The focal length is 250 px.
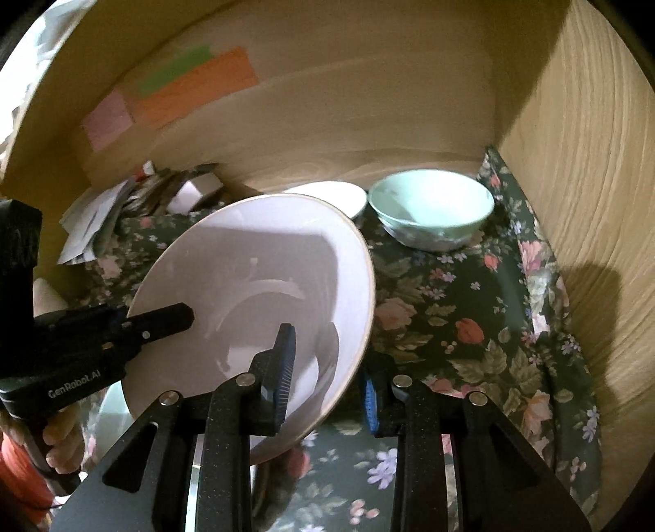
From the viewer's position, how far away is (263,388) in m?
0.073

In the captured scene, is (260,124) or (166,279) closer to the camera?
(166,279)

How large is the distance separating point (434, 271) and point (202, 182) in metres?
0.326

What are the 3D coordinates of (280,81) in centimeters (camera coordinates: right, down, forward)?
(-5.1, -24.0, 24.8)

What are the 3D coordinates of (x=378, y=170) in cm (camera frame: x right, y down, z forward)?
(8.0, -14.4, 32.9)

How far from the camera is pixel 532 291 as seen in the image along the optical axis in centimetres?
17.8

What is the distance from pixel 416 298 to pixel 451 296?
0.035m

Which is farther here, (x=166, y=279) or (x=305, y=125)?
(x=305, y=125)

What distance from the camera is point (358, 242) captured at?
4.34 inches

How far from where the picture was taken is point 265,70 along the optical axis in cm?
23.7

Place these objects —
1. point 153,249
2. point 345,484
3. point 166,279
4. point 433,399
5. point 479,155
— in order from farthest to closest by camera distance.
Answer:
1. point 153,249
2. point 479,155
3. point 166,279
4. point 345,484
5. point 433,399

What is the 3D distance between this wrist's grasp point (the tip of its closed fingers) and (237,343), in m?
0.061

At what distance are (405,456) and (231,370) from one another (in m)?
0.124

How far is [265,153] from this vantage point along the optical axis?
332mm

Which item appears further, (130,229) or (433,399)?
(130,229)

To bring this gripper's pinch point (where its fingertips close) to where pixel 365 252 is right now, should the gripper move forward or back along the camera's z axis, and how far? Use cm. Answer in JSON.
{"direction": "back", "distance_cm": 2.4}

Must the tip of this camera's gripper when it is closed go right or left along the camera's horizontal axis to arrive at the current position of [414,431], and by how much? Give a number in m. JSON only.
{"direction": "right", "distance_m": 0.023}

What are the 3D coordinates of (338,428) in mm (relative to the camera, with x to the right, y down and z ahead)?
(12, 111, 156)

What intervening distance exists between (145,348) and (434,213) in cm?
32.8

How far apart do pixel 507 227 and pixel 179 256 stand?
36.0 centimetres

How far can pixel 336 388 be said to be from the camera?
7.7cm

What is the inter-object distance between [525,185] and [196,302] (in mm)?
340

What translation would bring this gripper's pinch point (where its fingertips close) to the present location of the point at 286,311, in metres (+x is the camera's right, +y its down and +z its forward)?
(-0.022, -0.013, 0.023)

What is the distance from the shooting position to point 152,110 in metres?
0.274

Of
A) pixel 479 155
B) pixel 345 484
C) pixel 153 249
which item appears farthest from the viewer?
pixel 153 249

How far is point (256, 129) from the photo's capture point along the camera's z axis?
0.305 m

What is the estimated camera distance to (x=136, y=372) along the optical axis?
0.363 ft
